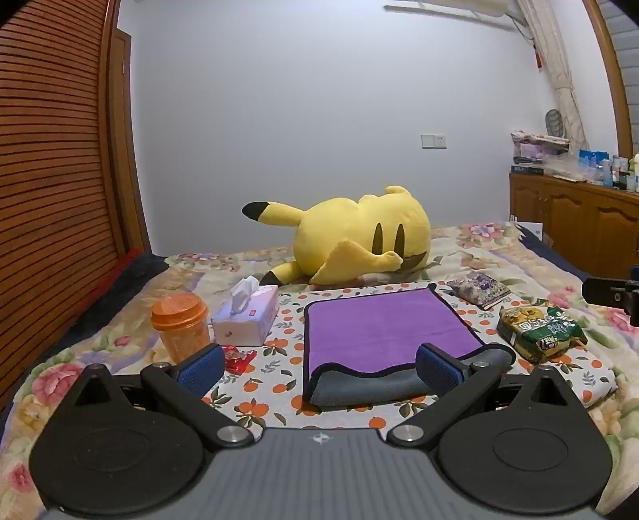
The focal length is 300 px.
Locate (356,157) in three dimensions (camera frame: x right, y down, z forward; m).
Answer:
(0.209, -0.739, 1.722)

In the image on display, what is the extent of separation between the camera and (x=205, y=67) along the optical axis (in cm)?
147.1

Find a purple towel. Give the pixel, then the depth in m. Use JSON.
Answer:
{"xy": [383, 326], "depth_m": 0.534}

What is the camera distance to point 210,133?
1638mm

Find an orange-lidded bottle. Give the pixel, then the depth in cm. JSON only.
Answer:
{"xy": [182, 326], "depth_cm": 34.8}

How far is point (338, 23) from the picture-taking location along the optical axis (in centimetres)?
139.6

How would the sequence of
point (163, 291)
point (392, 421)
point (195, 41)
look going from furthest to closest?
1. point (195, 41)
2. point (163, 291)
3. point (392, 421)

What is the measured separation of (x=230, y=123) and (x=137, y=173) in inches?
29.73

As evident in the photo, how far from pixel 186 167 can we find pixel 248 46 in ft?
2.982

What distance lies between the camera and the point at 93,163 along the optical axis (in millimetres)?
684

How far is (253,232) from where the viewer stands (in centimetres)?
187.2

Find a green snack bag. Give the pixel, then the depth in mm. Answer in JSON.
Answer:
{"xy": [539, 330], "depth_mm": 379}

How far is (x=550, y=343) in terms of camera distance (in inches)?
13.91

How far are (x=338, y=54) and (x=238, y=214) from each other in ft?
4.032

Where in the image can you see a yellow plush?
(356,240)

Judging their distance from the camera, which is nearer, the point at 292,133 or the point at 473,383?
the point at 473,383

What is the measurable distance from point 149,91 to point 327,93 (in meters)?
1.235

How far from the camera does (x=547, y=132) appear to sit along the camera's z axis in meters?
1.583

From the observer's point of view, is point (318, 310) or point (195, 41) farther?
point (195, 41)

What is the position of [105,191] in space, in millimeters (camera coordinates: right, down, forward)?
(-712, -280, 756)

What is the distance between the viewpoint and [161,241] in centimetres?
187.4
